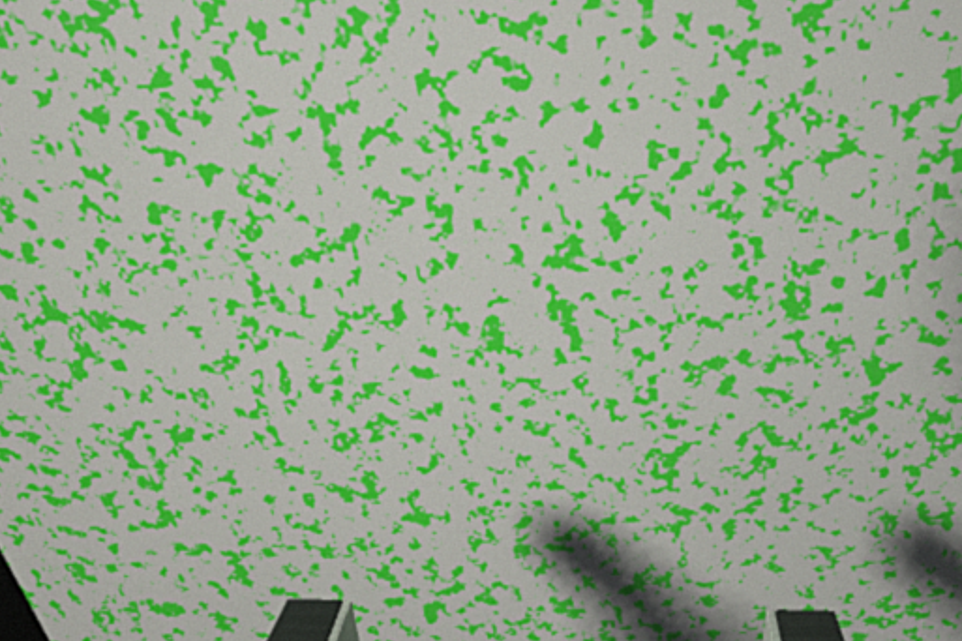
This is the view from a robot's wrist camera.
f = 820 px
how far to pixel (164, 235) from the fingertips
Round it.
11cm
